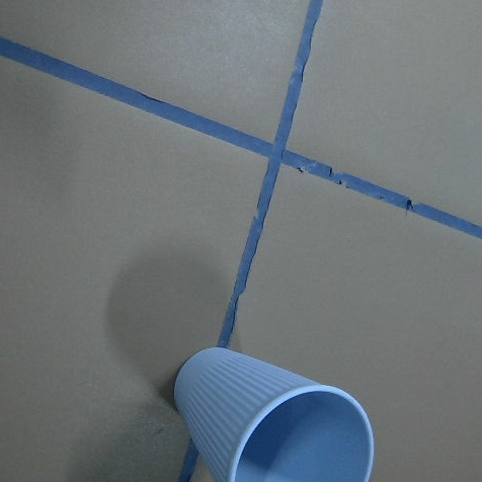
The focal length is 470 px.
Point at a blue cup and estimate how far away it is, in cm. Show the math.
Pixel: (290, 448)
Endpoints: (183, 416), (367, 416)
Span in pixels = 367 - 183 = 184 px
True span ≈ 10.2 cm
Distance = focal length * true span / span in pixels = 470 * 10.2 / 184 = 26.1 cm
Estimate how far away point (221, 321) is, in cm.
32.2
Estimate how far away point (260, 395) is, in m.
0.228
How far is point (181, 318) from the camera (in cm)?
31.2
